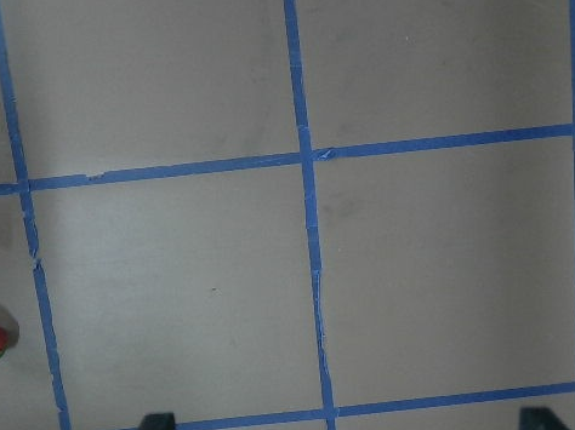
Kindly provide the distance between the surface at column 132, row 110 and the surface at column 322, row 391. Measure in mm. Roughly 301 mm in a straight line.
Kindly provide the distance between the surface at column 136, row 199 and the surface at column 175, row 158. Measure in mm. Roughly 49 mm in a straight line.
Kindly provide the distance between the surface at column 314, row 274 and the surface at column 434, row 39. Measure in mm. Roughly 225 mm in a straight line.
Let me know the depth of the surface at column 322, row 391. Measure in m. Maybe 0.518 m.
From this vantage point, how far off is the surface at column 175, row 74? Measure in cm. The surface at column 175, row 74 sits about 47.3 cm away.
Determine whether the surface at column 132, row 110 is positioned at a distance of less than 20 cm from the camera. no
